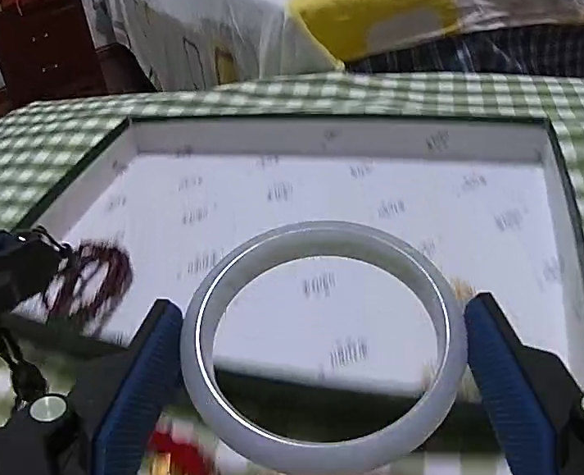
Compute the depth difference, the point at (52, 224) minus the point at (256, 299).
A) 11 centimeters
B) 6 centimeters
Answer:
B
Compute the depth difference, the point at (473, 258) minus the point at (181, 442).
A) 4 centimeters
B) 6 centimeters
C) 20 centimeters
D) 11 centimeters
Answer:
B
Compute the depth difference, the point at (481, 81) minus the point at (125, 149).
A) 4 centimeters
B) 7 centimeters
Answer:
B
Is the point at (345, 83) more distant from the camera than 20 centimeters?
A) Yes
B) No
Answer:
A
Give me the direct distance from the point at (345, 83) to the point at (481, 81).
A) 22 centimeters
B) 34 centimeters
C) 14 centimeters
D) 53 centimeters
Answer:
C
